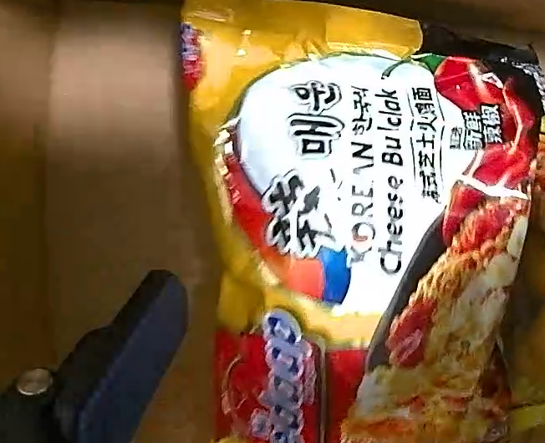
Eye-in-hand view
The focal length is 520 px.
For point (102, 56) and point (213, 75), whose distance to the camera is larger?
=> Point (102, 56).
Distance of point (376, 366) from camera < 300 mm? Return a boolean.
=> True
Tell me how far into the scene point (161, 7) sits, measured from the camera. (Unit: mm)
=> 173 mm.
